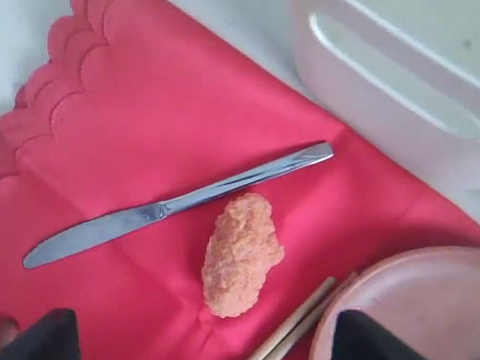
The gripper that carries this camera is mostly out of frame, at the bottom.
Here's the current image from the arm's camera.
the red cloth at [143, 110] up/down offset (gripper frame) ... up: 0.028 meters
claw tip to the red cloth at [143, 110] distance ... 0.212 meters
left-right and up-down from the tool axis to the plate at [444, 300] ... right: 0.126 meters, down: 0.058 meters
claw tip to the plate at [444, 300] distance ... 0.181 meters
